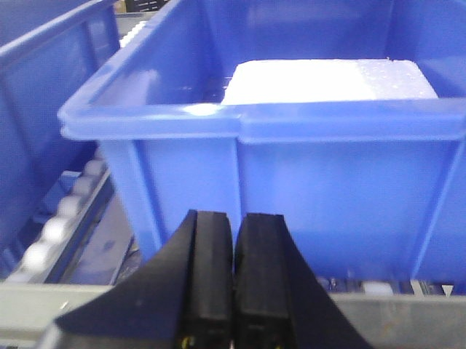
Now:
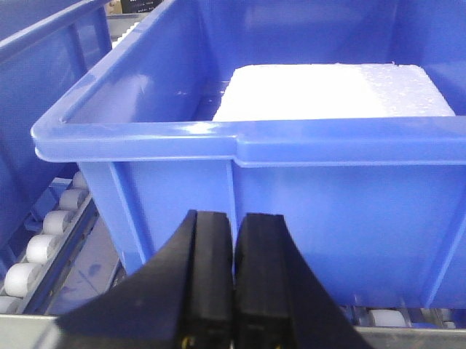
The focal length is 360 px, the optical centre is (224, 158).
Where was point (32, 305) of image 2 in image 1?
[51, 278]
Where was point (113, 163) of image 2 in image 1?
[131, 141]
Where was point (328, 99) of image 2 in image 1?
[326, 93]
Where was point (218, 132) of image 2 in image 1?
[224, 113]
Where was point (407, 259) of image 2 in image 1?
[395, 233]
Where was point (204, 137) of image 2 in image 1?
[212, 117]
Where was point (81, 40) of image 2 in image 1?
[92, 36]
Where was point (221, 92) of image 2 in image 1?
[224, 87]
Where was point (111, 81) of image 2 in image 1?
[125, 73]
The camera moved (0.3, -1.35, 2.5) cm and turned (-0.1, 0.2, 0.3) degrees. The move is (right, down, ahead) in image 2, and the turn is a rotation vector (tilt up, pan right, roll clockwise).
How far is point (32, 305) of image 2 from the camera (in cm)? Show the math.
In image 1: (51, 278)
Lens distortion: small
Without the rotation = (51, 278) rotated by (0.1, -0.2, -0.3) degrees = (50, 278)
Shift in y = 278 - 305 = -27 px
Pixels from centre = 278 - 158 = 120 px
Depth = (focal length * move down - pixels from centre * move ahead) / shift = (360 * (-1.35) - 120 * 2.5) / (-27) = (-486 - 300) / (-27) = -786 / (-27) = 29.1 cm
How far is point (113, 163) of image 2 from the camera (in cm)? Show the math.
In image 1: (131, 141)
Lens distortion: small
Without the rotation = (131, 141) rotated by (0.1, -0.2, -0.3) degrees = (130, 141)
Shift in y = 141 - 163 = -22 px
Pixels from centre = 141 - 158 = -17 px
Depth = (focal length * move down - pixels from centre * move ahead) / shift = (360 * (-1.35) - (-17) * 2.5) / (-22) = (-486 - (-42.5)) / (-22) = -443.5 / (-22) = 20.2 cm
